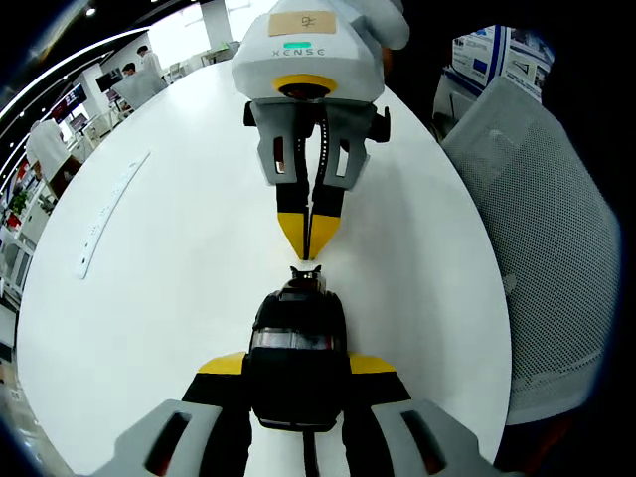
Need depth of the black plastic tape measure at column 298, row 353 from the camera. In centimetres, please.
7.7
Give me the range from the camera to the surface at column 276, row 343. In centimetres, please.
8.1
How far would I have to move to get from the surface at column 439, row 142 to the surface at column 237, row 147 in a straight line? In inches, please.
13.7
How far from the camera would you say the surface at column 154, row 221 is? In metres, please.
0.240
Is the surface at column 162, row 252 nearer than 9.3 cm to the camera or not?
no
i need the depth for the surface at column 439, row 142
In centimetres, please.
28.2
